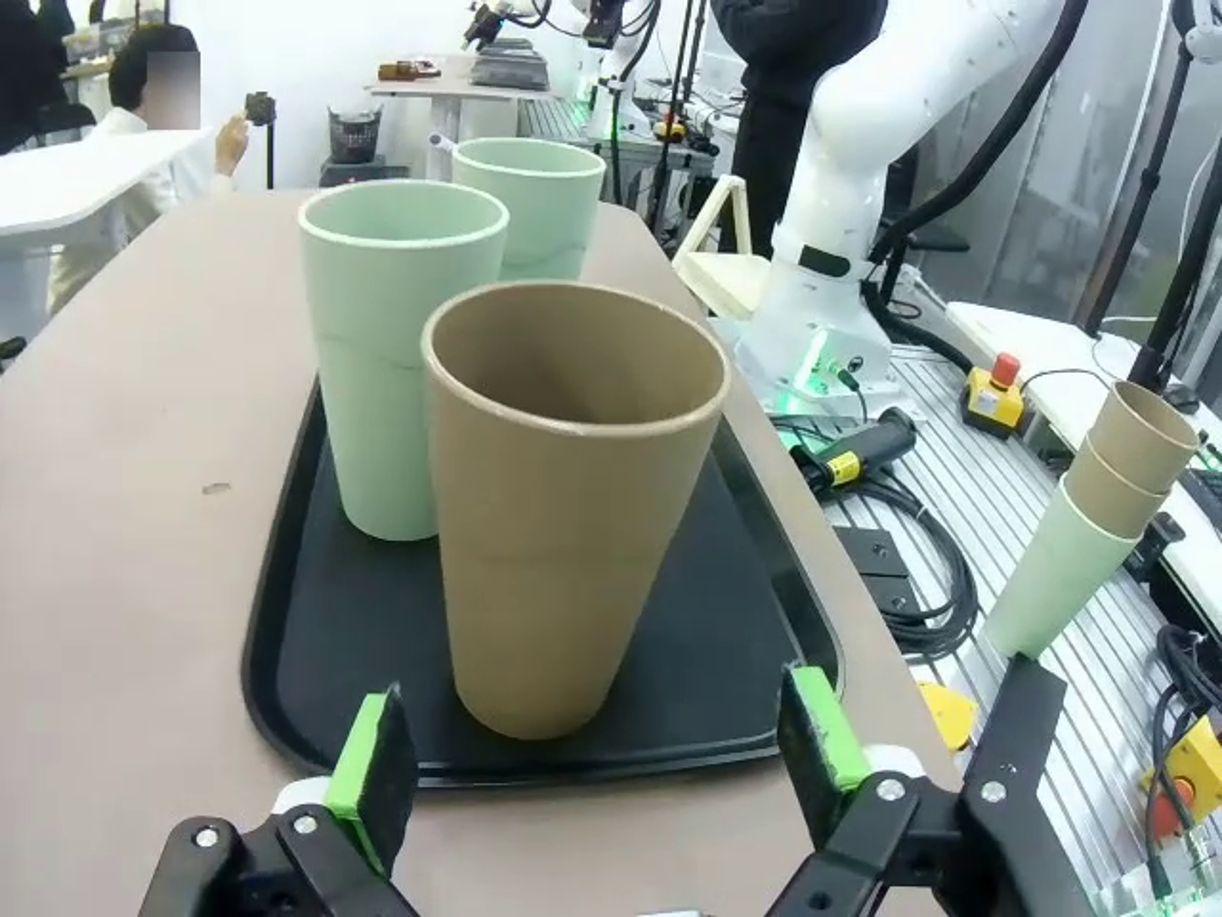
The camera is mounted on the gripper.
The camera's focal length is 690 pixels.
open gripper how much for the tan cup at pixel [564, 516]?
I'd put it at 73 mm.
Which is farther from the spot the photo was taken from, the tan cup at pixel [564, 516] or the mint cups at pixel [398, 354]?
The mint cups lies farther out.
